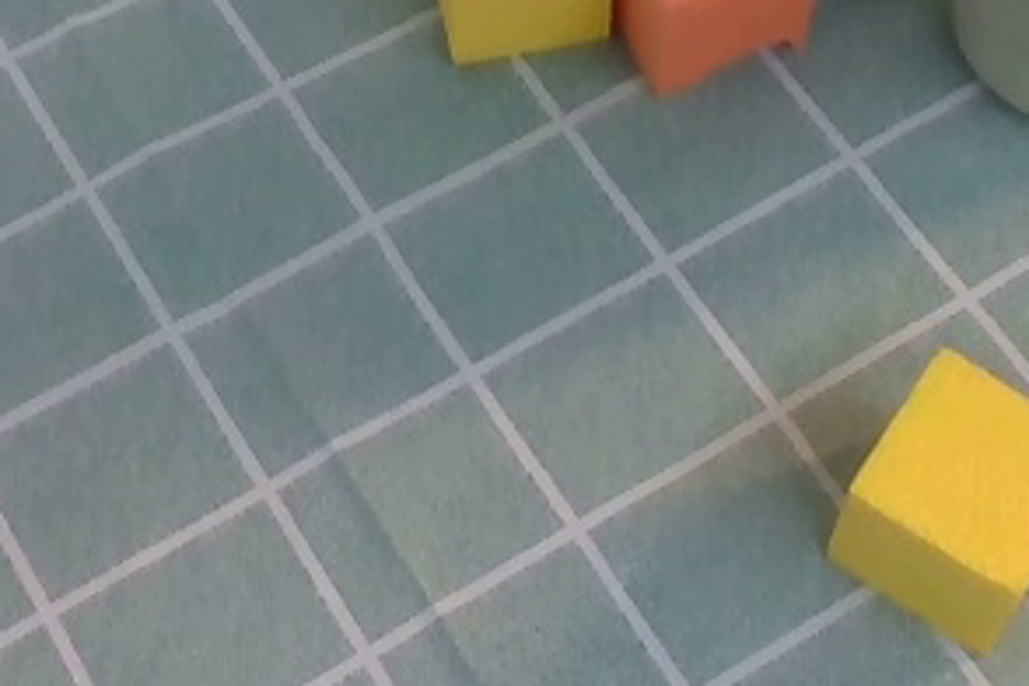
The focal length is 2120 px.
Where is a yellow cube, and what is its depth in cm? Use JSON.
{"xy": [971, 488], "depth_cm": 38.0}
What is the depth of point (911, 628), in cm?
40.4
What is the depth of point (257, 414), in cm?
42.7
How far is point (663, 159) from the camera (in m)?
0.454
